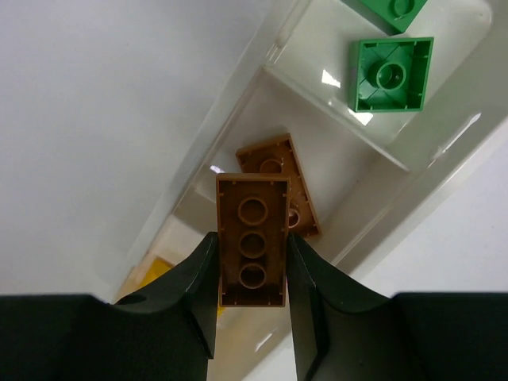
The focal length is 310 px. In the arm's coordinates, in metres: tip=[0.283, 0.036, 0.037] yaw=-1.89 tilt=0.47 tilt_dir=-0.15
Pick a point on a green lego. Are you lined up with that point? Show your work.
Green lego: at (389, 67)
Spot straight below the gripper: (253, 239)
Gap right in the image ≈ 0.061 m
Gap up in the image ≈ 0.077 m
Image right, in the arm's axes = (cos(yaw), sin(yaw)) = (cos(-1.89), sin(-1.89)) = (-0.314, -0.949)
Image up, in the arm's axes = (-sin(yaw), cos(yaw)) = (0.949, -0.314)
Move = gap right × image right + gap up × image up = 0.061 × (-0.314, -0.949) + 0.077 × (0.949, -0.314) = (0.054, -0.082) m
Goal = tip + move = (0.283, 0.036) + (0.054, -0.082) = (0.337, -0.046) m
Length of the move = √(0.054² + (-0.082)²) = 0.098 m
Lined up (within 0.02 m)? 0.098 ≥ 0.02, so no
